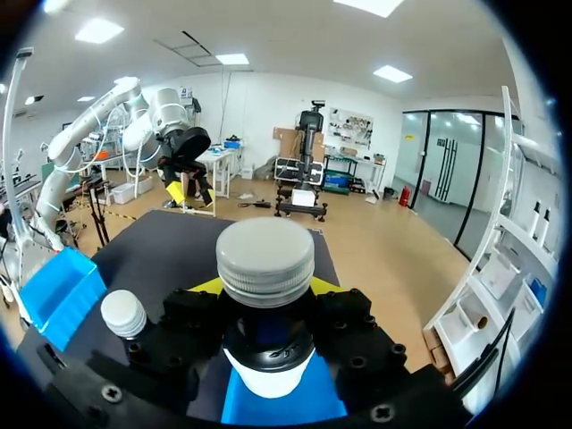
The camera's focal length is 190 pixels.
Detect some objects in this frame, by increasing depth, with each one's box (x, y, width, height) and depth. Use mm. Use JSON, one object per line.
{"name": "white plastic bin", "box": [111, 183, 23, 22], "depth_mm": 2174}
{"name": "white table", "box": [185, 149, 50, 68], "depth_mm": 2318}
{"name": "white plastic bin", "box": [138, 177, 15, 18], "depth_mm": 2717}
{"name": "red fire extinguisher", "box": [399, 187, 12, 19], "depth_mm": 3424}
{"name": "white box", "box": [240, 167, 14, 13], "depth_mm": 4049}
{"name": "white table", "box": [343, 155, 44, 37], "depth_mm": 4076}

